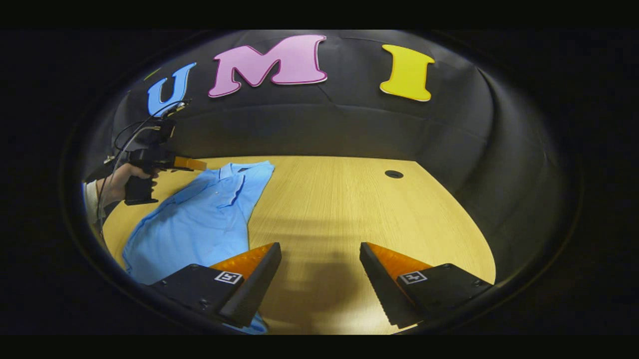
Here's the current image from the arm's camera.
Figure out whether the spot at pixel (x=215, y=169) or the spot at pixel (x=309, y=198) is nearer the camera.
the spot at pixel (x=309, y=198)

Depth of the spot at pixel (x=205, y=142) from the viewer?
approx. 0.496 m

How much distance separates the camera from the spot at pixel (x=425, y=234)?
approx. 0.218 m

